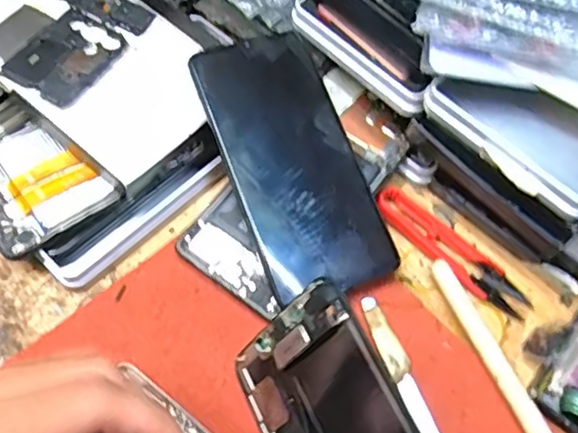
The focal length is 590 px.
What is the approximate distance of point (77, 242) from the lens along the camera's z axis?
1.060 ft

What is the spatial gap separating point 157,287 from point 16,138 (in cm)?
12.1

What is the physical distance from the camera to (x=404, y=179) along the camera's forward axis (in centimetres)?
36.0

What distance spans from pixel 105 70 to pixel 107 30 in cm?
3.1

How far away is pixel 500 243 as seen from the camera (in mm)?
345

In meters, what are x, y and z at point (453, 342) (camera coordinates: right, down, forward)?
(0.087, 0.066, 0.311)

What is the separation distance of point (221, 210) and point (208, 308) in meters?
0.055

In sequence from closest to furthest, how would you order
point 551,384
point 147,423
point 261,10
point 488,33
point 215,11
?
point 147,423 < point 488,33 < point 551,384 < point 261,10 < point 215,11

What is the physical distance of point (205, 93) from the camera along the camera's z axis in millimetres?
328

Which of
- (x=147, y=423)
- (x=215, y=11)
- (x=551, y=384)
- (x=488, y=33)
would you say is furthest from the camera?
(x=215, y=11)

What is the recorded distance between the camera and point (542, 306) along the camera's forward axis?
0.327m

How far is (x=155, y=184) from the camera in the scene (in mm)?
333

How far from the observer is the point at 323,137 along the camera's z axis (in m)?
0.335

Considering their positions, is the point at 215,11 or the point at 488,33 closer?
the point at 488,33

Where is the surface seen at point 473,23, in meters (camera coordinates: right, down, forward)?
(0.086, -0.090, 0.275)

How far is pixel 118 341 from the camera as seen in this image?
301 mm

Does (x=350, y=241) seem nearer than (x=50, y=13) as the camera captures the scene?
Yes

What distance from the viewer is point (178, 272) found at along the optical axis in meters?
0.319

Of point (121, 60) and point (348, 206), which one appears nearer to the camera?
point (348, 206)

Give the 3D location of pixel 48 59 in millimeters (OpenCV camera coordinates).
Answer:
(-143, -93, 350)

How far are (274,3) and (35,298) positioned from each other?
0.707ft

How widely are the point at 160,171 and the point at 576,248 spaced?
23.7 centimetres

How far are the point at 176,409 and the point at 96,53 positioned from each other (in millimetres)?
215
